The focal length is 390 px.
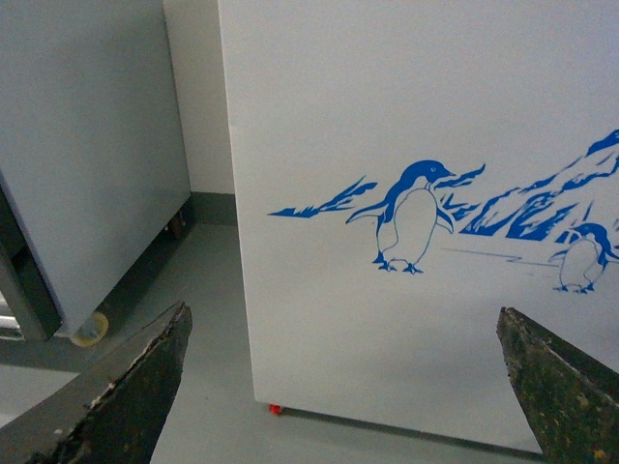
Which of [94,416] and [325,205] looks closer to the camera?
[94,416]

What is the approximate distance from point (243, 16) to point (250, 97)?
0.063 meters

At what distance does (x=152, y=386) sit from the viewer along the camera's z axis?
0.260 ft

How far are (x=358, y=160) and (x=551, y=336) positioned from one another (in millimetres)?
286

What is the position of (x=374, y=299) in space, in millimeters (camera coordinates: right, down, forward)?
(73, 68, 429)

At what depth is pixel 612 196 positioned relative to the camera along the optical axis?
32.7 cm

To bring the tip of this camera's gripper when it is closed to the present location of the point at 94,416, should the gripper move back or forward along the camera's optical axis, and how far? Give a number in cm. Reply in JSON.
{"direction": "back", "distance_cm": 3.9}

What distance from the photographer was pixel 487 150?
32.9 centimetres

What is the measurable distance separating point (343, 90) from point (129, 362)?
0.990 ft

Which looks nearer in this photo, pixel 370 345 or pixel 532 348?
pixel 532 348

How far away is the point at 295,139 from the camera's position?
0.358 meters

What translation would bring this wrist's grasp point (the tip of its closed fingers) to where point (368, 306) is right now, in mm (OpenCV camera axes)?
(58, 57, 335)

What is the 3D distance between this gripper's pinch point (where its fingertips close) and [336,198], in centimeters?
28.4

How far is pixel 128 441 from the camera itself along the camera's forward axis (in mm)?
73

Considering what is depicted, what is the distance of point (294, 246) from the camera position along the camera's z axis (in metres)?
0.416

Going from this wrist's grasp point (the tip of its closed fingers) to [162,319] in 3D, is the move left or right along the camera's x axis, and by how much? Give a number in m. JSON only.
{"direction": "left", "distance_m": 0.042}

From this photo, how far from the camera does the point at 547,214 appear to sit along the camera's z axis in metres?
0.345

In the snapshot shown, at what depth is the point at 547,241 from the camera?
0.357 meters

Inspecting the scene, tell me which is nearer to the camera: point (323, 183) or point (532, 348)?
point (532, 348)

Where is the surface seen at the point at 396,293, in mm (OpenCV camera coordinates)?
(94, 61, 419)

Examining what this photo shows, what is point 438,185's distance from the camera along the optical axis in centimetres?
35.1

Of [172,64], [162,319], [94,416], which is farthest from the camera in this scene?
[172,64]

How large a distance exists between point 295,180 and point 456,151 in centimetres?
15.0

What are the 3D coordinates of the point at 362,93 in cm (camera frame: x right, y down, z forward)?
(4.5, -12.2, 32.6)

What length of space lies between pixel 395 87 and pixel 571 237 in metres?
0.212

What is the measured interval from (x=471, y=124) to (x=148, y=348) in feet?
1.045

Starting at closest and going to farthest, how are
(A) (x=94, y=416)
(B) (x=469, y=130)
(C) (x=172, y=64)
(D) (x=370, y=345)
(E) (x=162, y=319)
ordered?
(A) (x=94, y=416) → (E) (x=162, y=319) → (B) (x=469, y=130) → (D) (x=370, y=345) → (C) (x=172, y=64)
